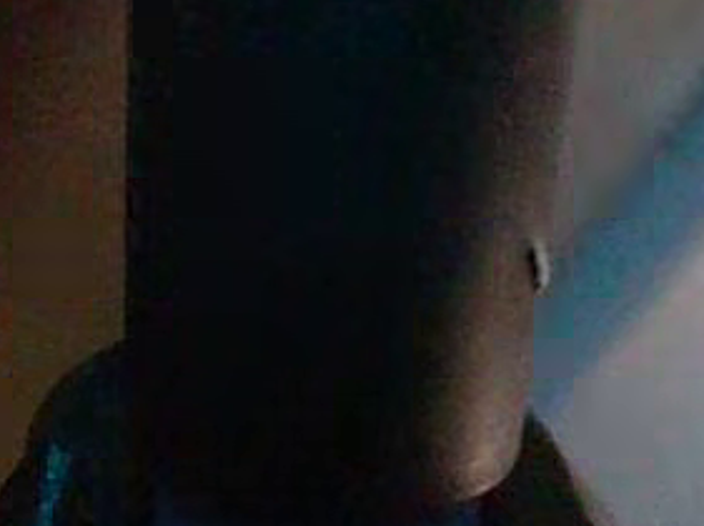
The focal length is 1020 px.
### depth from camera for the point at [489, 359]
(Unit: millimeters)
approximately 64mm

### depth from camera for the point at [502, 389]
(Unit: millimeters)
approximately 65mm

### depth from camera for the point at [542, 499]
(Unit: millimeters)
approximately 69mm

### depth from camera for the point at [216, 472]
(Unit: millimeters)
approximately 60mm

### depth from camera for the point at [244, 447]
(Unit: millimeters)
approximately 59mm

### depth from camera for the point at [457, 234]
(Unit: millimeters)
approximately 60mm

